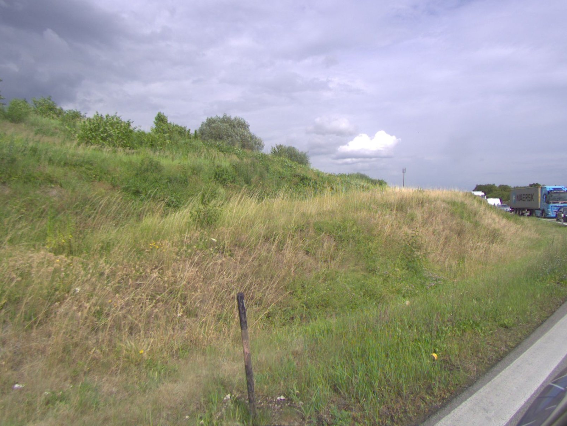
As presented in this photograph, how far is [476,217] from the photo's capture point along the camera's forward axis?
62.1 ft

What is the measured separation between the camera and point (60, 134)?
1620 cm

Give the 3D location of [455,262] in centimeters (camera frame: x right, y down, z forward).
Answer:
(515, 143, 1066)

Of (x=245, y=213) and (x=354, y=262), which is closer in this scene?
(x=354, y=262)

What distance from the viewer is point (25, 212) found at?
27.5 feet

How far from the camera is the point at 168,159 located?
52.2 feet

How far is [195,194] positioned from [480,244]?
35.7 ft

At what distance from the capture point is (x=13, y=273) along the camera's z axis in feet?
14.3

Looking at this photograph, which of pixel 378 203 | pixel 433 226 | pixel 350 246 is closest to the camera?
pixel 350 246

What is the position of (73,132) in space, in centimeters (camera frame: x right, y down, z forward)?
(-975, -358, 1610)

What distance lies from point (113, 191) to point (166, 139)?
9.69 meters

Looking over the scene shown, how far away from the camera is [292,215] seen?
9.27 metres

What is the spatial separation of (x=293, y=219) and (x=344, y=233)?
139 cm

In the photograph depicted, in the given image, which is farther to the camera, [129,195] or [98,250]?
[129,195]

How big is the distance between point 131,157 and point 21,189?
5.12 metres

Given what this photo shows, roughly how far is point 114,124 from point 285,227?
1302 cm

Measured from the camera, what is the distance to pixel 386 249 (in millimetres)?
9641

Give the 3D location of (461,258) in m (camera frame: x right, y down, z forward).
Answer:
(5.79, 1.44, 11.56)

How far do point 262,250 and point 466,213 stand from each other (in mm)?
14415

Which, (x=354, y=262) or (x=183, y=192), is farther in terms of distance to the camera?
(x=183, y=192)

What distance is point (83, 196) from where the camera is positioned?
9938 millimetres

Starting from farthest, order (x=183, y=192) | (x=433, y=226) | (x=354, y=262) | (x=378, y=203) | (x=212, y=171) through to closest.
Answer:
(x=212, y=171)
(x=378, y=203)
(x=433, y=226)
(x=183, y=192)
(x=354, y=262)

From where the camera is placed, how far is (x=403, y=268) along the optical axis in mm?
8263
